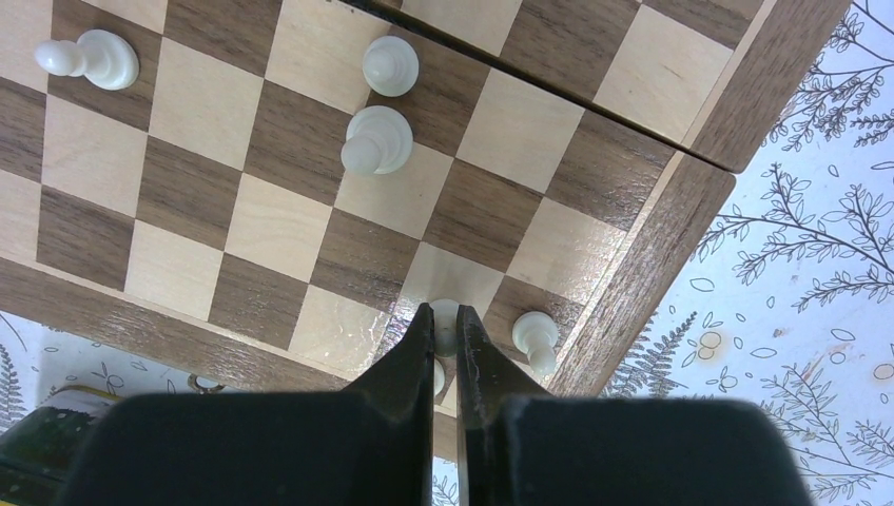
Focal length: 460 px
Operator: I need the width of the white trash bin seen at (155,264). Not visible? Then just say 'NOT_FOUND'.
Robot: NOT_FOUND
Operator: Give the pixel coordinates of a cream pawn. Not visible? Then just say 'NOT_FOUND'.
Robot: (536,335)
